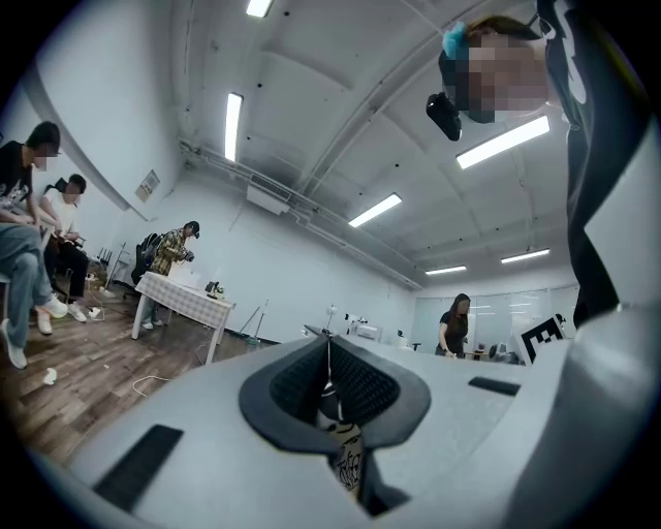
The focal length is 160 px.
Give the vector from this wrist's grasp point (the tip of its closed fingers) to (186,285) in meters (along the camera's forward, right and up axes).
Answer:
(1.353, -1.715, -0.229)

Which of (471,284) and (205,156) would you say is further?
(471,284)

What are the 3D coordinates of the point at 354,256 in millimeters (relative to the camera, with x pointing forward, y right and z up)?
(4731, 781, 165)

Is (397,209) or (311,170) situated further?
(397,209)

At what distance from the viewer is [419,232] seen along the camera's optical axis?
13.508ft

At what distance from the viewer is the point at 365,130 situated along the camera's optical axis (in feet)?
6.607

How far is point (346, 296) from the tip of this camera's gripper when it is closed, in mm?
4338

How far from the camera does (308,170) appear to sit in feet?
9.526

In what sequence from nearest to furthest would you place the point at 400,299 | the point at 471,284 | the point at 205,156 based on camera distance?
the point at 205,156
the point at 471,284
the point at 400,299

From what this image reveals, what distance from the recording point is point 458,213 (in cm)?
297.9

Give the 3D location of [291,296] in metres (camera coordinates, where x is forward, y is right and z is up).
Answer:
(3.585, -0.890, -0.806)

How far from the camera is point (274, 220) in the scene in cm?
367.8

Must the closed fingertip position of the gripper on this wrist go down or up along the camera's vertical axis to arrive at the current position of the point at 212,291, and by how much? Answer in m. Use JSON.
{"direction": "down", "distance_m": 0.317}

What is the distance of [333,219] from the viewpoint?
12.696ft

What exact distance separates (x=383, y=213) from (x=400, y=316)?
3.846 meters

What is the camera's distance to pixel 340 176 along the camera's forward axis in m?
3.052

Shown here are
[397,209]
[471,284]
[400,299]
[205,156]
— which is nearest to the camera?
[205,156]

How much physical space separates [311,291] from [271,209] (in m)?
2.225

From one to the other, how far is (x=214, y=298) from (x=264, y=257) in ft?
6.187

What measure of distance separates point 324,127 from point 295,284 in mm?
3241

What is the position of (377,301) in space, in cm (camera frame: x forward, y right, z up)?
(487.5, 157.2, -127.9)

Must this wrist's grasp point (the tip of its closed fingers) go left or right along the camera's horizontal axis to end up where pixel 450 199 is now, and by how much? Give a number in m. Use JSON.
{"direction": "right", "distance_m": 2.629}

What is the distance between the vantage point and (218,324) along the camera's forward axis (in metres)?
1.347

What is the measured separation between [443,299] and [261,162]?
22.088 feet

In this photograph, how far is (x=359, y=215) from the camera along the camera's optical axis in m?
2.884

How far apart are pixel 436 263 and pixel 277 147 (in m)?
6.316

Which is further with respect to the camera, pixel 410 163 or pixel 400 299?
pixel 400 299
